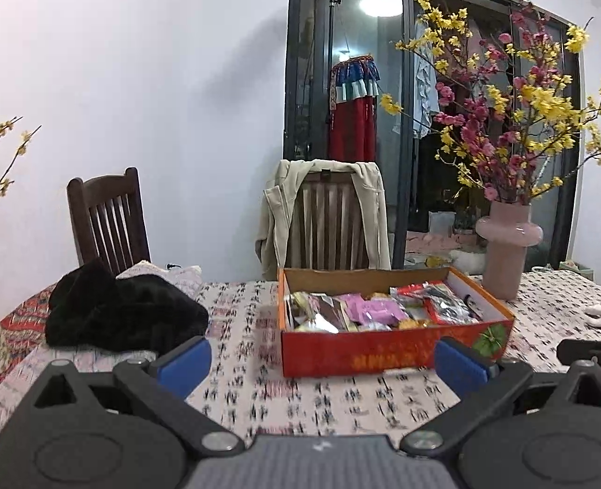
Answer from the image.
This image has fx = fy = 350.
Out of the spot at <308, 228> and the spot at <573, 75>, closest to the camera is the spot at <308, 228>.
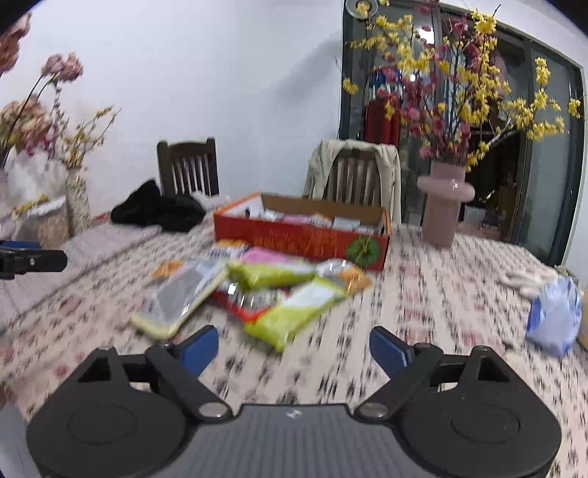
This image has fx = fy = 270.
Out of the spot at <469, 156> and the spot at <175, 168>, closest to the camera is the spot at <469, 156>.
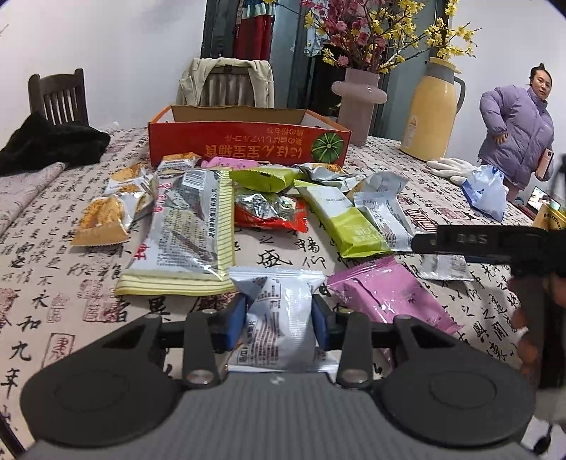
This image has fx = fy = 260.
Out of the spot at <167, 139> and the spot at <355, 110>, closest to the camera is the spot at <167, 139>.
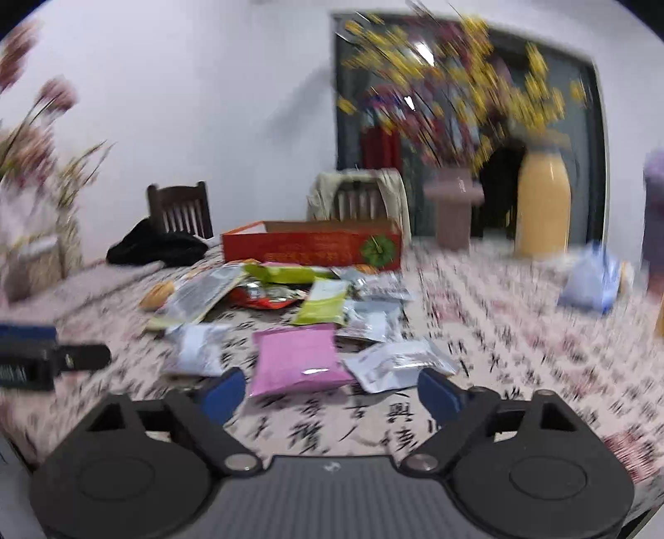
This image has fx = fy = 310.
Out of the spot at <78, 263> and the spot at <233, 479>, closest to the camera is the spot at <233, 479>.
